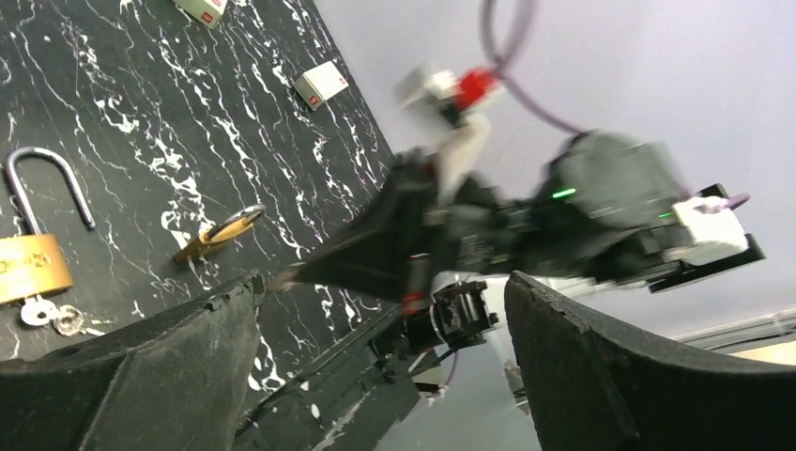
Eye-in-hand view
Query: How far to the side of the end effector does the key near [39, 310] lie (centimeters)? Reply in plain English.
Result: The horizontal offset in the image from the tool tip to the key near [39, 310] is 25.6 cm left.
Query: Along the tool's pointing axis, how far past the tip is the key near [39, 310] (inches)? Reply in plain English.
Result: The key near [39, 310] lies ahead of the gripper tips, along the gripper axis, by 2.4 in.
